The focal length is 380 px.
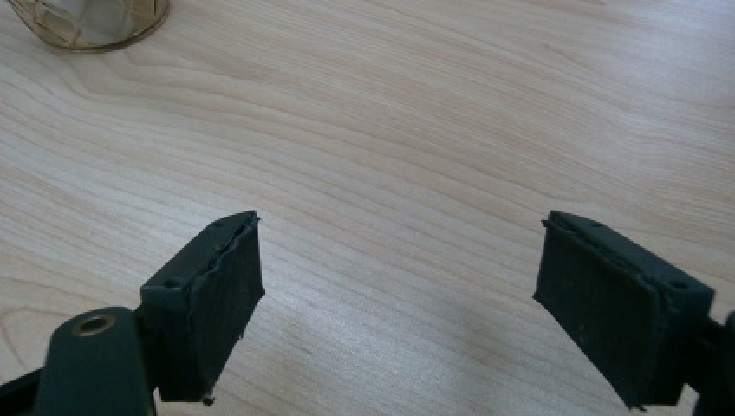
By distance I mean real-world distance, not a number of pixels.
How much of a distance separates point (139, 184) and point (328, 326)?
0.097m

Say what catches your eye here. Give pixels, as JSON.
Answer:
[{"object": "glass", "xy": [92, 23]}]

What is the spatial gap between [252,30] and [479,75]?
12.5cm

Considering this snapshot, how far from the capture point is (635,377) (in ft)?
0.214

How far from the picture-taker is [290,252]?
138 mm

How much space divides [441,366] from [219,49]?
18.5 cm

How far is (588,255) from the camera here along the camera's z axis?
75 mm

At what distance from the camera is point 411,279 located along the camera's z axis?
13.2 cm

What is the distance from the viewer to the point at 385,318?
12.5 centimetres

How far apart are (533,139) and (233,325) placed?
0.145 meters

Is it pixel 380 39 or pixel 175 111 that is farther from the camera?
pixel 380 39

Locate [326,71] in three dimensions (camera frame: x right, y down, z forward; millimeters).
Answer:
(-20, -68, 189)

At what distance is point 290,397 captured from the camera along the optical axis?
112 millimetres

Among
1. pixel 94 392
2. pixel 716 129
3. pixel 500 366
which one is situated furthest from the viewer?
pixel 716 129

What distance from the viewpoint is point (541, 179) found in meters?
0.156

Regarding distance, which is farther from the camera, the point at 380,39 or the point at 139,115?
the point at 380,39

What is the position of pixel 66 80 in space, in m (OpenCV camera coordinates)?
(-0.147, -0.062, 0.183)

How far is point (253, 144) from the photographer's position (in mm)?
164
